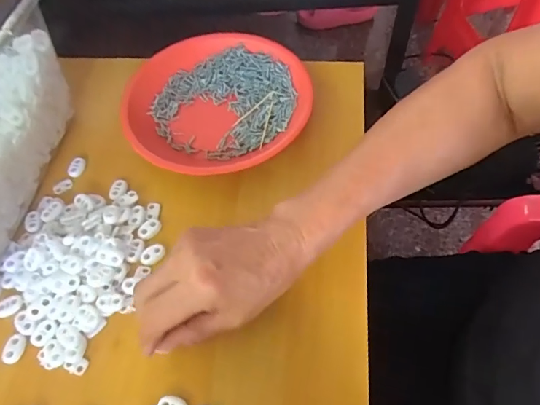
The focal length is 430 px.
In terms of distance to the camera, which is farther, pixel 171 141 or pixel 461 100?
pixel 171 141

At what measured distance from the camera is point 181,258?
29.0 centimetres

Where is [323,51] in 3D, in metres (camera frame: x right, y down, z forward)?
(0.176, -0.492, 1.395)

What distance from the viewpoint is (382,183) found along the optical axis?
334 mm

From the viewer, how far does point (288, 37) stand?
4.498ft

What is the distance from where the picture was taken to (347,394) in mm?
332

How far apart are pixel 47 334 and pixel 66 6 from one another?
678 millimetres

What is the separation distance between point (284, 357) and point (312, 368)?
0.95 inches

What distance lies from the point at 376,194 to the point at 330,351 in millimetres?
131

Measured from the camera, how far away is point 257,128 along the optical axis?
1.453ft

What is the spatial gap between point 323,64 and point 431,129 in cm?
20.7

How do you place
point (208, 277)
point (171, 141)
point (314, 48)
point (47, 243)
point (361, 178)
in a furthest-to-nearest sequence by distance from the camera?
1. point (314, 48)
2. point (171, 141)
3. point (47, 243)
4. point (361, 178)
5. point (208, 277)

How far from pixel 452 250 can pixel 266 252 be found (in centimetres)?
75.0

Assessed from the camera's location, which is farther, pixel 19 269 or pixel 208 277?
pixel 19 269

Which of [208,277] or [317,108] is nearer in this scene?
[208,277]

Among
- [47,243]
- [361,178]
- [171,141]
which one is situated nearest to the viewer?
[361,178]

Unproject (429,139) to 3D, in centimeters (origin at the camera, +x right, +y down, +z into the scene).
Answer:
(12.4, -4.9, 33.3)

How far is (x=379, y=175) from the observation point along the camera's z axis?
0.33 meters

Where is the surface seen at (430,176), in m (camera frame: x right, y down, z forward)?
(0.132, -0.021, 0.354)

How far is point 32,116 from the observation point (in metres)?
0.40

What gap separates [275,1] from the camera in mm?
703

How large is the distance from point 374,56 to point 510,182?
0.78 meters

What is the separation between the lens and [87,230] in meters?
0.38
